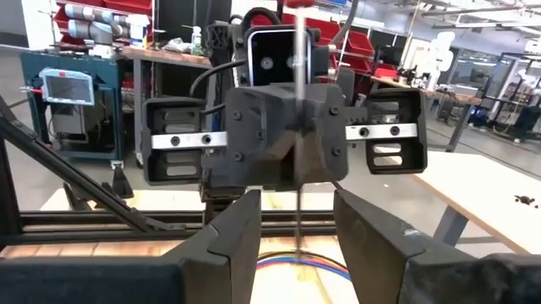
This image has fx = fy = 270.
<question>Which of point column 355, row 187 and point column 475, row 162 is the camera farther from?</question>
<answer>Point column 355, row 187</answer>
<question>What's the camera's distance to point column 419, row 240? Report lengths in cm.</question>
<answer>About 7 cm</answer>
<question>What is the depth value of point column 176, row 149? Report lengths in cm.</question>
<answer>About 18 cm</answer>
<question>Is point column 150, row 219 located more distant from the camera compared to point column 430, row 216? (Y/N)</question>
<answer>N</answer>
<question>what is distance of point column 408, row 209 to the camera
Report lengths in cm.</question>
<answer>About 247 cm</answer>
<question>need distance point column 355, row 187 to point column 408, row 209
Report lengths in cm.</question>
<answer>About 51 cm</answer>
